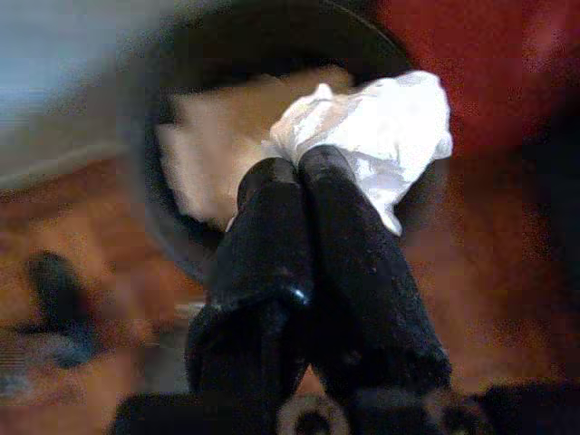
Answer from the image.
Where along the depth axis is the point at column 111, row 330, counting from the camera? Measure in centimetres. 59.6 centimetres
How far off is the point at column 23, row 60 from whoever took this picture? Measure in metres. 0.284 metres
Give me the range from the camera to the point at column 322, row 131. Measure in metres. 0.099 metres
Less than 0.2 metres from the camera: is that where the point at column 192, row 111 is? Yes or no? no
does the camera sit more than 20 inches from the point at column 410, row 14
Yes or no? no
